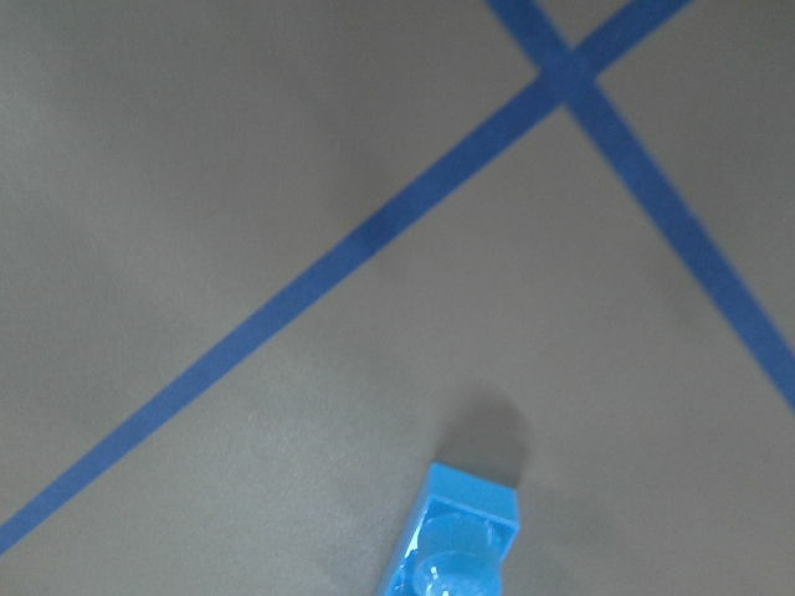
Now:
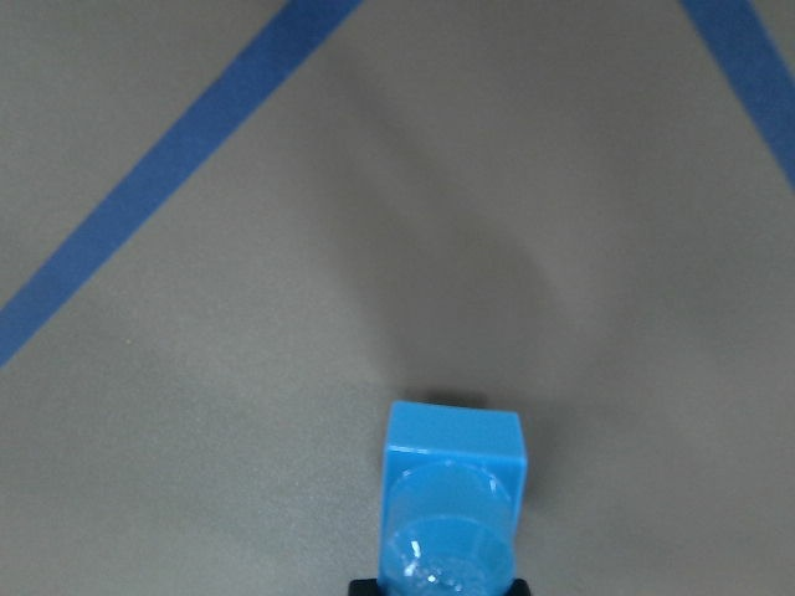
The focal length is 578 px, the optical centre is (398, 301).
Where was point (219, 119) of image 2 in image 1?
[328, 272]
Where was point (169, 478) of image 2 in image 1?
[269, 517]
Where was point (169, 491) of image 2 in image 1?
[268, 526]
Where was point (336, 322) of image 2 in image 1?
[403, 409]
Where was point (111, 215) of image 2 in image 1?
[246, 330]
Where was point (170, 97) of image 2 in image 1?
[296, 257]
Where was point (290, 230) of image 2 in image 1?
[373, 345]
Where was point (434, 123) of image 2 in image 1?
[480, 280]
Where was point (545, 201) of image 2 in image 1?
[559, 334]
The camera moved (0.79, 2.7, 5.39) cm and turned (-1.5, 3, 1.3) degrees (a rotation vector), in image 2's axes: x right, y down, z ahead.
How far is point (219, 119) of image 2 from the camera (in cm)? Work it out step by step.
Match in image 1: (328, 272)
Lens distortion: small
With the camera's turn undone = (328, 272) rotated by (1.5, -3, -1.3) degrees = (296, 258)
Parallax in y = 258 - 119 = 139 px
Pixels from centre = 258 - 301 = -43 px
Depth = (focal length * move down - pixels from centre * move ahead) / parallax = (578 * 2.7 - (-43) * 5.39) / 139 = (1560.6 - (-231.77)) / 139 = 1792.37 / 139 = 12.9 cm
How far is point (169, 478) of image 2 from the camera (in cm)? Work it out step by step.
Match in image 1: (269, 517)
Lens distortion: small
With the camera's turn undone = (269, 517) rotated by (1.5, -3, -1.3) degrees = (243, 506)
Parallax in x = 243 - 169 = 74 px
Pixels from centre = 243 - 398 = -155 px
Depth = (focal length * move right - pixels from centre * move ahead) / parallax = (578 * 0.79 - (-155) * 5.39) / 74 = (456.62 - (-835.45)) / 74 = 1292.07 / 74 = 17.5 cm
